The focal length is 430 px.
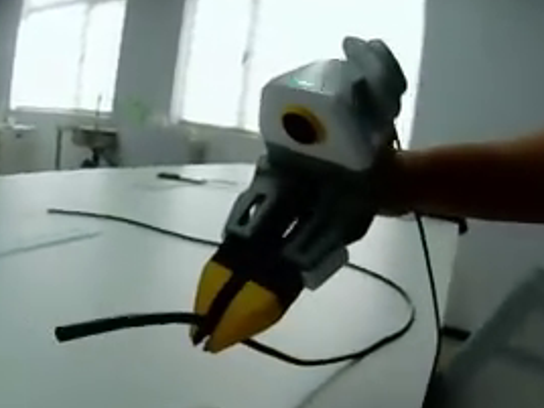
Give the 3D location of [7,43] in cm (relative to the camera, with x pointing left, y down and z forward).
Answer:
(288.0, -194.0, 397.1)

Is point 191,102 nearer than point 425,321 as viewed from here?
No

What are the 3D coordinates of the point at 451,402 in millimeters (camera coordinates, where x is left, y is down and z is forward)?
(-195, 197, 387)

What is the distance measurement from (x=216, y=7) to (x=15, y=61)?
257.7 cm

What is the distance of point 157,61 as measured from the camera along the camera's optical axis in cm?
316.5

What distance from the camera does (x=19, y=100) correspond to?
3.988m

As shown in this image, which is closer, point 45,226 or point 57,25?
point 45,226

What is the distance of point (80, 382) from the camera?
12.32 inches

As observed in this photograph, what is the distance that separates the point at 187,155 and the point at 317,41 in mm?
1223

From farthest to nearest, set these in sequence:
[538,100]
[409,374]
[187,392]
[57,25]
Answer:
[57,25] → [538,100] → [409,374] → [187,392]

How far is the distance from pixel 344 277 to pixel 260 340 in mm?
312

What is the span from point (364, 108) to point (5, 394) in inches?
13.04

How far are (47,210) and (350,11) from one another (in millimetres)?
2404

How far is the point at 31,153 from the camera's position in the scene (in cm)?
322.3

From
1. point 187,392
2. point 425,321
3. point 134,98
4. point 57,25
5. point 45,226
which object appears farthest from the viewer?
point 57,25

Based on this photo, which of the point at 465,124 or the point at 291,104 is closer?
the point at 291,104

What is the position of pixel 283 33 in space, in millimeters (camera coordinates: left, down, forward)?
(-108, -1175, 2810)

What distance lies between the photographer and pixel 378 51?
0.758 feet

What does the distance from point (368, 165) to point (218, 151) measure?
2.888 metres

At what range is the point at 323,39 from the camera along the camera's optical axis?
2.698m

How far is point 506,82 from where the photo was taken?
86.88 inches

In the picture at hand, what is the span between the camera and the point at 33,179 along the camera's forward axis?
1.162 metres

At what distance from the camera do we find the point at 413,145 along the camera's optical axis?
2.513 meters
